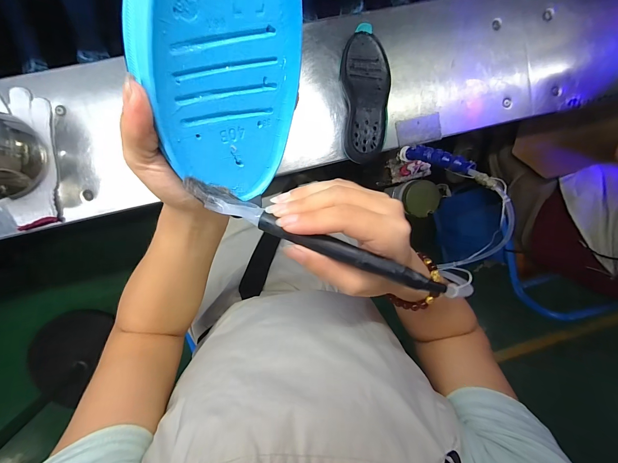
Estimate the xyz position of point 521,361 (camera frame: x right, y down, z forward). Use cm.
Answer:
(105.5, 64.6, 144.3)

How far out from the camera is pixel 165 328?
29.3 centimetres

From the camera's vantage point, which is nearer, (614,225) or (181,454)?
(181,454)

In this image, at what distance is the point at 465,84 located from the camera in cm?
54.3

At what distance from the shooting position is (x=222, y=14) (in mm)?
161

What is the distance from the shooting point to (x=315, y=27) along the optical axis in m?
0.50

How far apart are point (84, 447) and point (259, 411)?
4.62 inches

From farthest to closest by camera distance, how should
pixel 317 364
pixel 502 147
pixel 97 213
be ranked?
pixel 502 147 → pixel 97 213 → pixel 317 364

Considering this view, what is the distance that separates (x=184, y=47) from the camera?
158mm

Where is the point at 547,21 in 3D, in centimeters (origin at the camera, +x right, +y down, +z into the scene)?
(45.8, -40.3, 55.6)

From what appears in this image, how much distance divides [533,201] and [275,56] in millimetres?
793

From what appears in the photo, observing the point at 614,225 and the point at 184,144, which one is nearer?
the point at 184,144

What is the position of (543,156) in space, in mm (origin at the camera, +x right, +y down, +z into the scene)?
(576, -183, 713)

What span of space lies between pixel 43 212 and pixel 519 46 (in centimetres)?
89.8

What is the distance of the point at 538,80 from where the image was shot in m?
0.57

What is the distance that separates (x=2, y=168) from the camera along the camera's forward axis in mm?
426

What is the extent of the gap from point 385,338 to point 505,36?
61.8 centimetres

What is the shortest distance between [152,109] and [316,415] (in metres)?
0.20

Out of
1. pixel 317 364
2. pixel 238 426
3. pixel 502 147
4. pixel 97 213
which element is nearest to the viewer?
pixel 238 426

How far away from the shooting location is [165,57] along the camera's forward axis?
0.501 feet

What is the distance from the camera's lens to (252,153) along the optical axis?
21.7cm

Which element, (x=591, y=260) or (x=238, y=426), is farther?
(x=591, y=260)
